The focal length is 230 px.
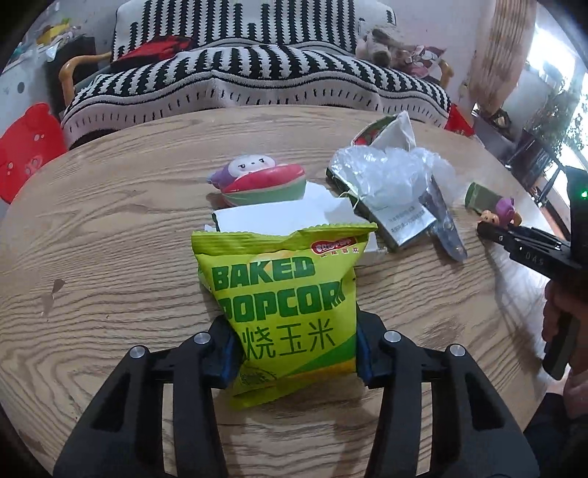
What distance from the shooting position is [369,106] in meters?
0.692

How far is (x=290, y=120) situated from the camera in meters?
0.295

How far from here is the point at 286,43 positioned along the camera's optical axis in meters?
0.807

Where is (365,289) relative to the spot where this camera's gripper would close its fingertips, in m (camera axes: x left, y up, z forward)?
(-0.049, -0.001, 0.020)

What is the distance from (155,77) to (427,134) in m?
0.761

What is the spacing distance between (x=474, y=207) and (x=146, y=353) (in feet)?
1.139

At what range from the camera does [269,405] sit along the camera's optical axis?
100 mm

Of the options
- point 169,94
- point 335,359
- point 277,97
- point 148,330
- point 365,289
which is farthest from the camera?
point 277,97

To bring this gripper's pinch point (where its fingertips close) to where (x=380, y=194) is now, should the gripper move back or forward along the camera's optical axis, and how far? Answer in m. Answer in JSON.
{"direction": "forward", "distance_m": 0.036}

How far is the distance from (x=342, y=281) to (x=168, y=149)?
0.254m

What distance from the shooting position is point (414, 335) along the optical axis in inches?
5.19

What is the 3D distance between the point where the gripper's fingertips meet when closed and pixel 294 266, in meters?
0.048

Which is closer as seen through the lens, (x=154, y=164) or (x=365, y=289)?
(x=365, y=289)

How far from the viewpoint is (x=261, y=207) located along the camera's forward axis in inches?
5.08

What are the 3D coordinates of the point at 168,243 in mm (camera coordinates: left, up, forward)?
(96, -4, 154)

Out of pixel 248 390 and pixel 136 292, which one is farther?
pixel 136 292

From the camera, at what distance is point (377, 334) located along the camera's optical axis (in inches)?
3.26

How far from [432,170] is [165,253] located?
0.239 meters

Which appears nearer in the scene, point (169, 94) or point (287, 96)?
point (169, 94)

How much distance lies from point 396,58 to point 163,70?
38.31 inches

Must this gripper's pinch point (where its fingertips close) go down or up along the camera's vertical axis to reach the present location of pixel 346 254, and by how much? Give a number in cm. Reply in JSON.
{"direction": "up", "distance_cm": 2.8}

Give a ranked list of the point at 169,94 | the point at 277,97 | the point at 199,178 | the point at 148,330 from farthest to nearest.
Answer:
the point at 277,97, the point at 169,94, the point at 199,178, the point at 148,330

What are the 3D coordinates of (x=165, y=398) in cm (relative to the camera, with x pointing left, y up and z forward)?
(7.4, -9.2, 9.0)

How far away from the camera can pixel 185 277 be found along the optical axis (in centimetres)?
14.0

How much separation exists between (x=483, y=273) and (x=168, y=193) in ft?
1.060

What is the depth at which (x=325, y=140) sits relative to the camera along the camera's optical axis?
270 millimetres

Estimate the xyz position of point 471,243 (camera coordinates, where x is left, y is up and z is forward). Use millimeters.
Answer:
(-196, -5, 195)
